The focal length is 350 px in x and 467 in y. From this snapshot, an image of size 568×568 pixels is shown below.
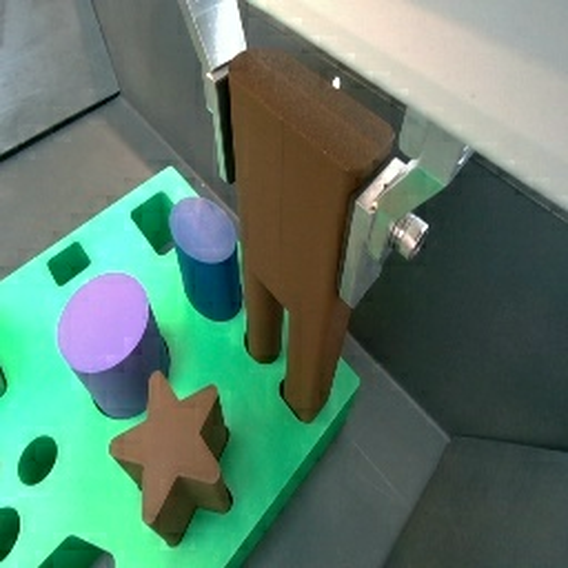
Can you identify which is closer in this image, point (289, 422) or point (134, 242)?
point (289, 422)

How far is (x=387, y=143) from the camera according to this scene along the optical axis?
0.357 feet

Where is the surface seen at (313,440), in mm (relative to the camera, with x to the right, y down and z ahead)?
(23, 73, 214)

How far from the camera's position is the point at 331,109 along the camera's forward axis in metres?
0.116

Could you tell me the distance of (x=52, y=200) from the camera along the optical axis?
0.372m

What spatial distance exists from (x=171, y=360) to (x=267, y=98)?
0.162 m

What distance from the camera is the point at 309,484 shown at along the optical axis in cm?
24.8

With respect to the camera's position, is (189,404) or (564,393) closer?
(189,404)

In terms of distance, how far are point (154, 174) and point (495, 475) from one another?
38.0cm

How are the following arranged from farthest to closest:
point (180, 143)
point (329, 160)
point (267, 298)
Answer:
1. point (180, 143)
2. point (267, 298)
3. point (329, 160)

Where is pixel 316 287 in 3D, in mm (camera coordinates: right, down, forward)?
(16, 1, 142)

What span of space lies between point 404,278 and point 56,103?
0.438 meters

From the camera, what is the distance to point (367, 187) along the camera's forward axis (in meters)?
0.108

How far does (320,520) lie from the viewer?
0.780 ft

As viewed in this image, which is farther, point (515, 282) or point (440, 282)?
point (440, 282)

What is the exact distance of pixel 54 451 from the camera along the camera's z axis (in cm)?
22.1

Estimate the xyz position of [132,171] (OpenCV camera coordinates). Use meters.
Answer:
(-0.167, -0.097, 0.395)

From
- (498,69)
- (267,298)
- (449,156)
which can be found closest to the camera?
(498,69)

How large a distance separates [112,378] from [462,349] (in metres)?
0.224

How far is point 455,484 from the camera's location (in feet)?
0.768

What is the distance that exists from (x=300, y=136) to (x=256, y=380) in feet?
0.486

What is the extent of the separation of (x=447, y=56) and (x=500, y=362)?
0.672 feet

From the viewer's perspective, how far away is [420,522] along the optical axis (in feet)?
0.753
